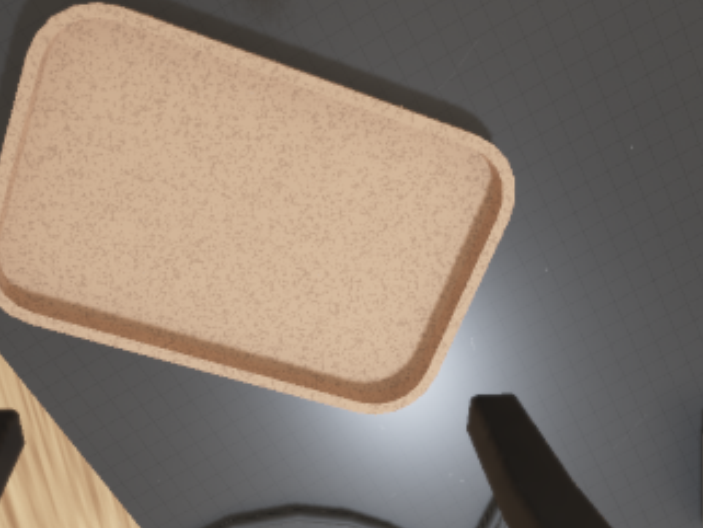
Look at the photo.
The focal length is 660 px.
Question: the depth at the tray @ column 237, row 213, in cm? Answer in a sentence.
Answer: The depth of the tray @ column 237, row 213 is 22.4 centimetres.

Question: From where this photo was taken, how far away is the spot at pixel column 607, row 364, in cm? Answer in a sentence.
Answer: In this image, the depth of the spot at pixel column 607, row 364 is roughly 27.9 centimetres.

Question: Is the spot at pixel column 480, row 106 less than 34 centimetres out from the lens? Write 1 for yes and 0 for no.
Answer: 1

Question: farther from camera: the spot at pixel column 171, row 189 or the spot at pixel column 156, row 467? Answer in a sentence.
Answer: Seen from the camera, of the spot at pixel column 171, row 189 and the spot at pixel column 156, row 467 the further one is the spot at pixel column 156, row 467.

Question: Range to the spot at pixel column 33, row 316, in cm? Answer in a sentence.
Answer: The picture puts the spot at pixel column 33, row 316 at a depth of 21.6 centimetres.

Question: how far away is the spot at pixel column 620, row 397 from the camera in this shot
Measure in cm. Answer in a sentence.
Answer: From the lens, the spot at pixel column 620, row 397 is about 28.6 centimetres away.

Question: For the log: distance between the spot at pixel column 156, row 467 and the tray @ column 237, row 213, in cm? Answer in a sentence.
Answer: The spot at pixel column 156, row 467 and the tray @ column 237, row 213 are 10.9 centimetres apart.

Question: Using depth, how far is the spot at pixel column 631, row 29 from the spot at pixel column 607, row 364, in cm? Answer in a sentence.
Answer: As the crow flies, the spot at pixel column 631, row 29 to the spot at pixel column 607, row 364 is 12.9 centimetres.

